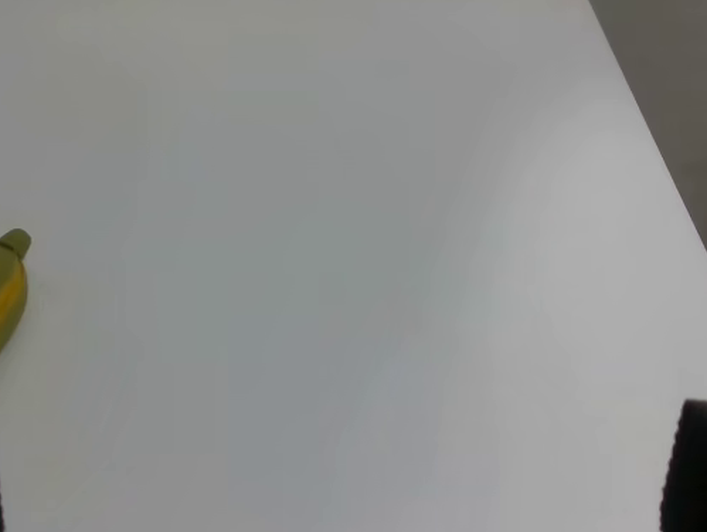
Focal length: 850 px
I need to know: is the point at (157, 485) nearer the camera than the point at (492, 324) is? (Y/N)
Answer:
Y
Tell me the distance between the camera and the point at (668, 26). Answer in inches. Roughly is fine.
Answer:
31 inches
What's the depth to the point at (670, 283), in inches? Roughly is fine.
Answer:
20 inches
